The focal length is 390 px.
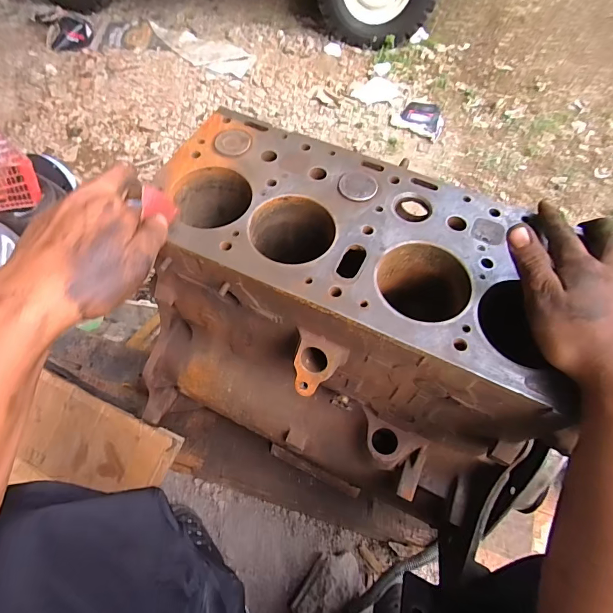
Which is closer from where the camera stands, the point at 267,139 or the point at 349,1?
the point at 267,139

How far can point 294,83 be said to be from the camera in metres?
2.258

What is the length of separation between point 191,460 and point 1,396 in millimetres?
510

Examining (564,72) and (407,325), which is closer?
(407,325)

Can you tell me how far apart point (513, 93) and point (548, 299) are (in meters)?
2.368

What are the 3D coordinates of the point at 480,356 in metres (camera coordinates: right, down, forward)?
(0.133, 0.039, 0.297)

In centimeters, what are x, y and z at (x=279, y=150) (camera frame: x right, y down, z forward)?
(-2.8, -15.9, 40.2)

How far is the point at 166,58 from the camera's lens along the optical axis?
2.333 m

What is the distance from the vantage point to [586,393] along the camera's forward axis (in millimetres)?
252

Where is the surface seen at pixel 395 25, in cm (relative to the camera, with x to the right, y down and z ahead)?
(51.1, -161.6, 229.7)

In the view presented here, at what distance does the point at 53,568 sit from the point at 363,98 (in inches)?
92.88

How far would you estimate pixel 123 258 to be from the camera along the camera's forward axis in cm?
26.6

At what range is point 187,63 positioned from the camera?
2315mm

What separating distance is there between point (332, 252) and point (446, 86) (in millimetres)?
2308

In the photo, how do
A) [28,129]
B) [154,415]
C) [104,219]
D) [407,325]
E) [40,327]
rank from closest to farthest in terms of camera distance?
[40,327]
[104,219]
[407,325]
[154,415]
[28,129]

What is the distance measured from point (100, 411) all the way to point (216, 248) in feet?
1.502

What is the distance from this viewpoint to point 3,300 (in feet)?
0.751

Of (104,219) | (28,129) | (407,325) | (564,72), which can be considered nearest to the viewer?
(104,219)

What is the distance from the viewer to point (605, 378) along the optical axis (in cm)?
24.4

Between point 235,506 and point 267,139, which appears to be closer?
point 267,139

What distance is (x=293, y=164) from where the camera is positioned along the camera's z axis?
0.394 meters

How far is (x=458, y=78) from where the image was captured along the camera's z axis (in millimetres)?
2231

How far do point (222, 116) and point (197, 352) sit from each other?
0.317 m
